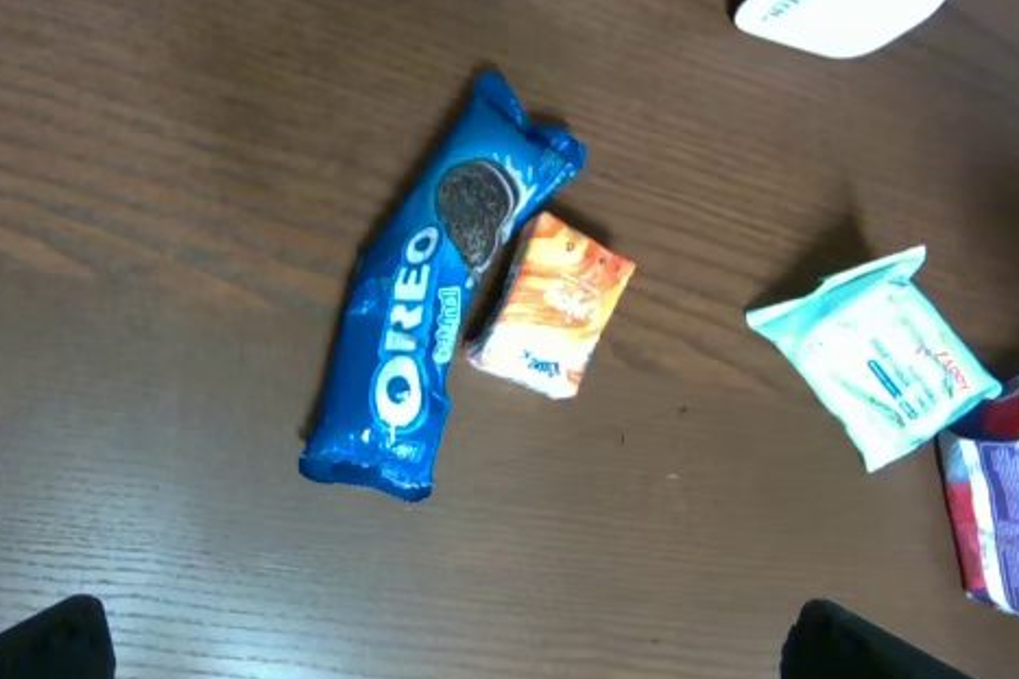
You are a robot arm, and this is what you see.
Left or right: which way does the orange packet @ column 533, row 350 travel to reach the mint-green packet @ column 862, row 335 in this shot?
Right.
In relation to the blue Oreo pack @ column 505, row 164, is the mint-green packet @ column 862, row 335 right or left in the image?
Right.
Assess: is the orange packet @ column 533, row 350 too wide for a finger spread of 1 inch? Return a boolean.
True
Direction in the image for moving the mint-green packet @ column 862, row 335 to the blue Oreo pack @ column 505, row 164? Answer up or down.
Up.
